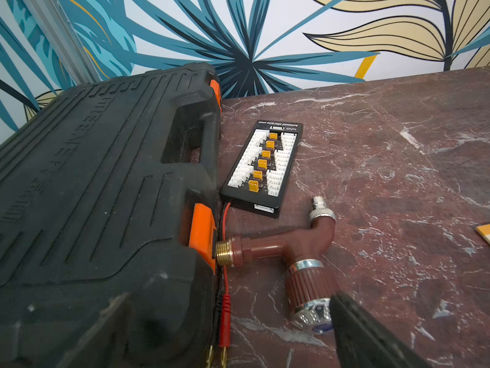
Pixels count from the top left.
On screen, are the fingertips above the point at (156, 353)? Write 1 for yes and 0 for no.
1.
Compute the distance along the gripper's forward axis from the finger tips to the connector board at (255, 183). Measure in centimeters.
It's 14.0cm.
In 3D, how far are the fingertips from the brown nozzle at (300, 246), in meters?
About 0.092m straight-line.
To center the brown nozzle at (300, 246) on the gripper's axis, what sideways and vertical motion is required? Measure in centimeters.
You'd move 5.7cm to the right and 3.0cm down.
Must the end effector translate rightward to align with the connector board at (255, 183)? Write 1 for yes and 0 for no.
1
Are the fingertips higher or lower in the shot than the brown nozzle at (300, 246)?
In the shot, the fingertips appear lower than the brown nozzle at (300, 246).
